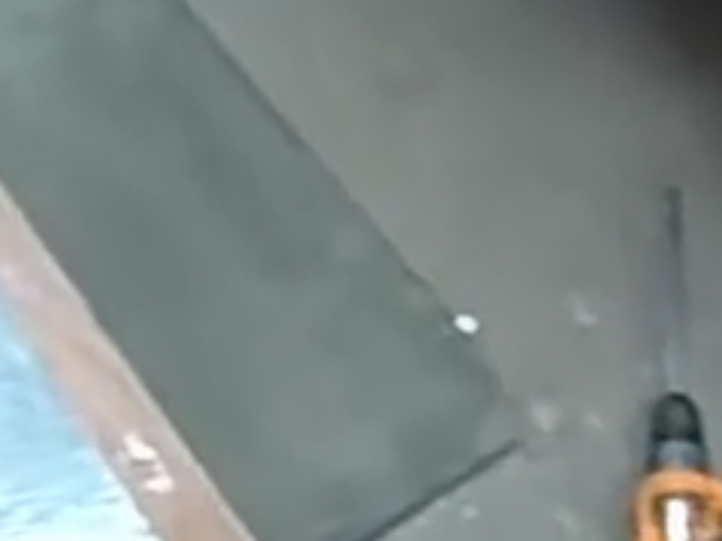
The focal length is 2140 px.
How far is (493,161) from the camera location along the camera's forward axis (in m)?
1.803

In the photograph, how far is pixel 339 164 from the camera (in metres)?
1.824

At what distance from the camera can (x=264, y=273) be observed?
65.60 inches

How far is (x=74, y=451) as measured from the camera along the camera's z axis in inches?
61.10

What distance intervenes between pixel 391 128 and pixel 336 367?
28.7 cm

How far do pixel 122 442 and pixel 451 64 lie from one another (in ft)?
1.613

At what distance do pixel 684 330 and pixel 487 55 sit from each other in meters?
0.327

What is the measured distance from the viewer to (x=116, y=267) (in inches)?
65.58

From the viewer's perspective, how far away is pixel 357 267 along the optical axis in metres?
1.679

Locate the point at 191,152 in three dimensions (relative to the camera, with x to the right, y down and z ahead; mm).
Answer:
(-137, -95, 1735)

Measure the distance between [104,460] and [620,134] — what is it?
531 mm

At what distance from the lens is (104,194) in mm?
1709

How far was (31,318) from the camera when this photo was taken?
5.250ft

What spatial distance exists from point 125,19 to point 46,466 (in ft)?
1.480

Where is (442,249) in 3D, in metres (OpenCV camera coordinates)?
(0.066, -0.017, 1.765)

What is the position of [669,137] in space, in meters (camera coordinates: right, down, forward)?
(0.254, -0.109, 1.789)

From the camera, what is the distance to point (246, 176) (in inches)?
67.48
